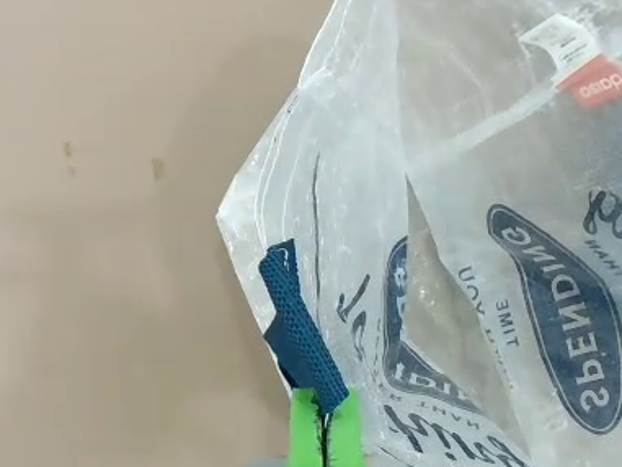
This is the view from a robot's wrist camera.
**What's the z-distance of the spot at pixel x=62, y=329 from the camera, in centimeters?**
34.2

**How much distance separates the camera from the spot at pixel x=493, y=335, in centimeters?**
33.1

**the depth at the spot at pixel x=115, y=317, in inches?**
13.7

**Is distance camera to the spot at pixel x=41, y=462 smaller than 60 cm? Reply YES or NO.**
YES.

